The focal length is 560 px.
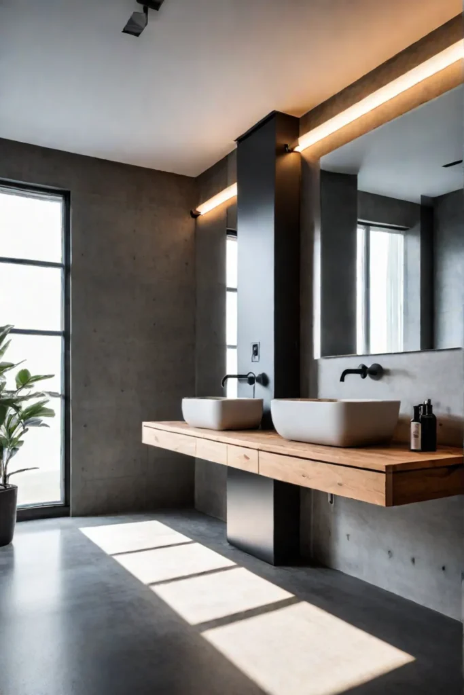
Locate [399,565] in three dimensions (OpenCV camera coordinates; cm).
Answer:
(85, 111, 285)

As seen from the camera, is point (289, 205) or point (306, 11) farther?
point (289, 205)

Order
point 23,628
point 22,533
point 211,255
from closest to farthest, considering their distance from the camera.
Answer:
point 23,628
point 22,533
point 211,255

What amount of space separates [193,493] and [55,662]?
2711 mm

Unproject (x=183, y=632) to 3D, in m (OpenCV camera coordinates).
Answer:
(-0.21, 1.22, 2.38)

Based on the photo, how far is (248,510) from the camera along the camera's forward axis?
3549 mm

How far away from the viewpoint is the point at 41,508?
4285 mm

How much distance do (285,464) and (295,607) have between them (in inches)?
29.3

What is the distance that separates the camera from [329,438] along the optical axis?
2432 millimetres

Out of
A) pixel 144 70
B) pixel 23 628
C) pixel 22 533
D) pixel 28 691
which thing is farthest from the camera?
pixel 22 533

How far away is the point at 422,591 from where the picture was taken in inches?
107

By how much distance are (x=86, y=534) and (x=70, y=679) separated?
1921 mm

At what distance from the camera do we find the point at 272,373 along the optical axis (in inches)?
137

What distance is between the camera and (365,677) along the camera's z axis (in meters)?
2.03

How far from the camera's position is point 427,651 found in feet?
7.31

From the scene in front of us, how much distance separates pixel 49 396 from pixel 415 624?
2641 mm

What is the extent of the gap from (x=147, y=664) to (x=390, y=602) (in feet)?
4.15

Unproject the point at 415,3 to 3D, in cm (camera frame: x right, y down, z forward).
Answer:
(83, -157, 254)

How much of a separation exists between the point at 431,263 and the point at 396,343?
0.43 meters

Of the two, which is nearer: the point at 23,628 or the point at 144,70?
the point at 23,628

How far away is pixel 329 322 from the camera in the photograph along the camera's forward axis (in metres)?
3.32

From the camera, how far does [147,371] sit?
4695mm

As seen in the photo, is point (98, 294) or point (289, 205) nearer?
point (289, 205)
